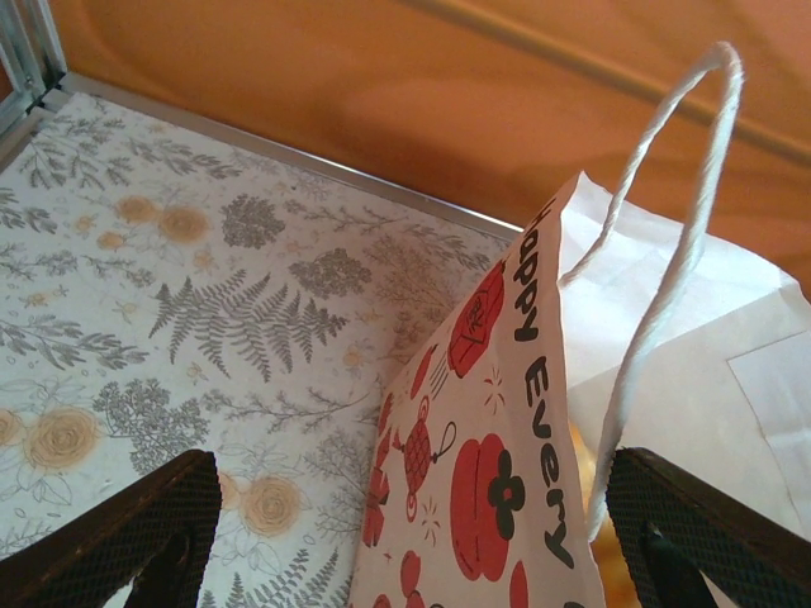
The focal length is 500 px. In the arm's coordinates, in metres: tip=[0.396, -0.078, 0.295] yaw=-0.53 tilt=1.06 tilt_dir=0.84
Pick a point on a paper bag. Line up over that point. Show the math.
Paper bag: pixel (474, 516)
Spot straight below the gripper: (276, 571)
Error right in the image: about 0.059 m
Error up in the image: about 0.009 m
Image right, in the arm's axes = (cos(yaw), sin(yaw)) = (cos(-0.53), sin(-0.53)) = (0.863, -0.506)
Image up, in the arm's axes = (-sin(yaw), cos(yaw)) = (0.506, 0.863)
Move = error right * image right + error up * image up = 0.059 * (0.863, -0.506) + 0.009 * (0.506, 0.863) = (0.055, -0.022) m
Target = tip + move = (0.396, -0.078) + (0.055, -0.022) = (0.451, -0.100) m
Length of the move = sqrt(0.055^2 + (-0.022)^2) = 0.059 m
Already lined up (within 0.02 m)? 0.059 >= 0.02, so no
